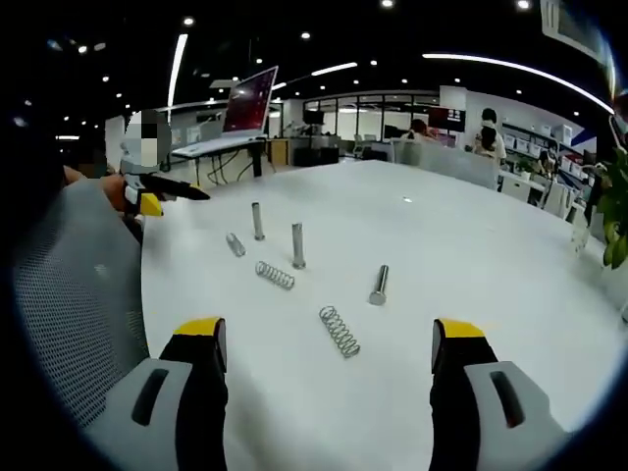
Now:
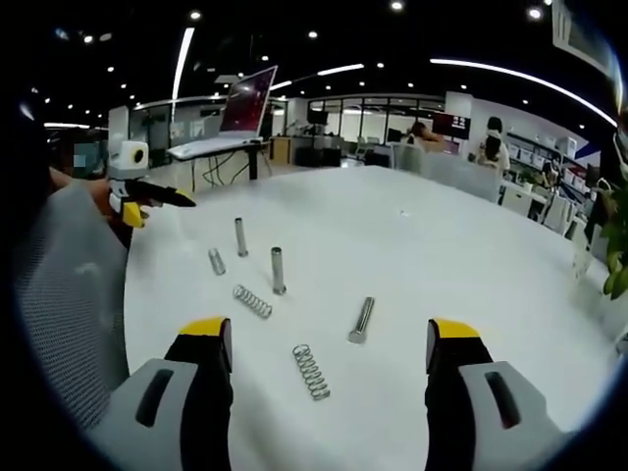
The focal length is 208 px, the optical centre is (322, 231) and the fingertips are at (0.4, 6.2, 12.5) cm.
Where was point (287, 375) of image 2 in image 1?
[313, 338]
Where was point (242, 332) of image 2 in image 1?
[266, 304]
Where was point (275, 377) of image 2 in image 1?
[303, 340]
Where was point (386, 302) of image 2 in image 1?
[399, 270]
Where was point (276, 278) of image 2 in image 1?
[296, 254]
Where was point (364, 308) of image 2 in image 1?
[381, 274]
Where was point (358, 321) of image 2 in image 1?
[377, 285]
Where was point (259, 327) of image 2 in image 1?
[283, 297]
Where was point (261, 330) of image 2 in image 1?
[285, 300]
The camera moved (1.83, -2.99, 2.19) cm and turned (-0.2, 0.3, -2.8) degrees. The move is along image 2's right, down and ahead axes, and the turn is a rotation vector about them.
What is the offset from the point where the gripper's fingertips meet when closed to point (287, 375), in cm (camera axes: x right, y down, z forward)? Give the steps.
Match in image 1: (313, 338)
Lens distortion: too large to triangulate
Depth: about 14.4 cm
Right of the camera: about -3.0 cm
Down from the camera: about 12.2 cm
From the fingertips = (right, down, depth) - fingertips = (-3.0, 12.2, 14.4) - (0.4, 6.2, 12.5) = (-3.4, 6.0, 1.9) cm
If I closed now, would that point be between the fingertips? no
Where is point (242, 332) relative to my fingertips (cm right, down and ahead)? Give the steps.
Match in image 1: (266, 304)
Lens distortion: too large to triangulate
Depth: about 18.0 cm
Right of the camera: about -7.9 cm
Down from the camera: about 10.1 cm
From the fingertips = (right, down, depth) - fingertips = (-7.9, 10.1, 18.0) - (0.4, 6.2, 12.5) = (-8.3, 3.9, 5.5) cm
If I closed now, would that point be between the fingertips? no
